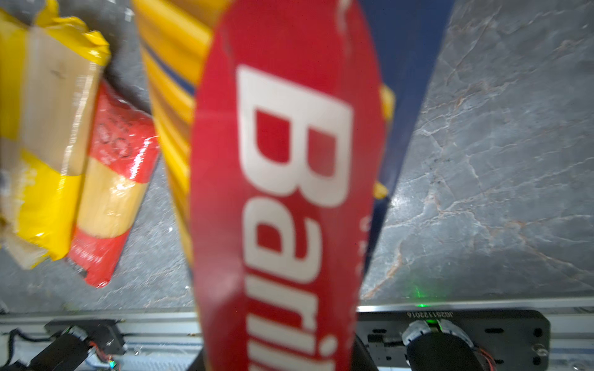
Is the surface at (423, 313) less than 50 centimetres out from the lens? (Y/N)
Y.
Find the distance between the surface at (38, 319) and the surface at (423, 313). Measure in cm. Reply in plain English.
roughly 72.6 centimetres
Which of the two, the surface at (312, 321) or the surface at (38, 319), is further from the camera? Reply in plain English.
The surface at (38, 319), I'd say.
